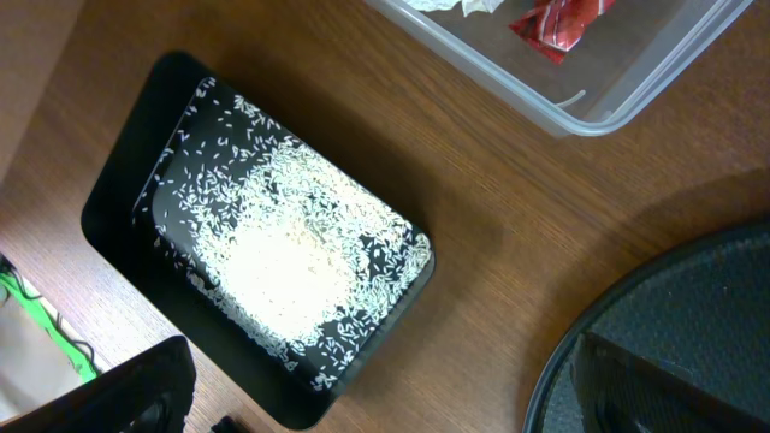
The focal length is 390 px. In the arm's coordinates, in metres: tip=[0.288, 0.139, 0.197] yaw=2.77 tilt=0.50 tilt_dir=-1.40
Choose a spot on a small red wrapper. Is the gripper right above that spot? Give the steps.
Small red wrapper: pixel (551, 25)
Going straight down, the gripper lands at: (459, 253)
Gap right in the image ≈ 0.058 m
Gap up in the image ≈ 0.147 m
Image right, in the arm's axes = (cos(yaw), sin(yaw)) = (cos(2.77), sin(2.77)) = (-0.932, 0.363)
Image up, in the arm's axes = (-sin(yaw), cos(yaw)) = (-0.363, -0.932)
Move = gap right × image right + gap up × image up = 0.058 × (-0.932, 0.363) + 0.147 × (-0.363, -0.932) = (-0.107, -0.116) m
Target = tip + move = (0.288, 0.139) + (-0.107, -0.116) = (0.181, 0.023) m
Distance to move = √((-0.107)² + (-0.116)²) = 0.158 m
Lined up (within 0.02 m)? 0.158 ≥ 0.02, so no
